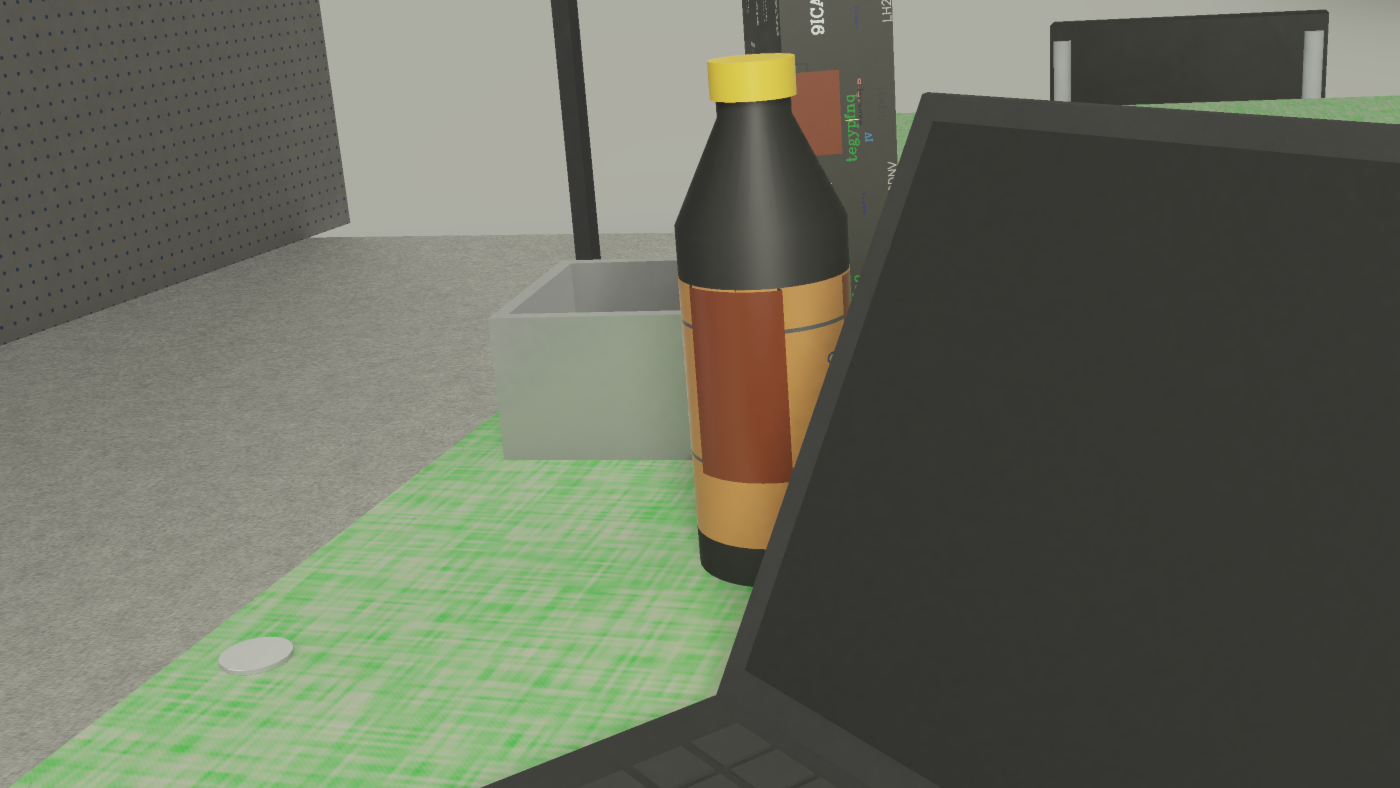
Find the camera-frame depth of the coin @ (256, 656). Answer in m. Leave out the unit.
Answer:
0.52
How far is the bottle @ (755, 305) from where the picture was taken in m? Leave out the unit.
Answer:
0.52
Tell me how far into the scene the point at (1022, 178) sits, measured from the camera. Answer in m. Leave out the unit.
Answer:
0.41
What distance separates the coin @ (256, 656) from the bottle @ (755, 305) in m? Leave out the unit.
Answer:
0.21
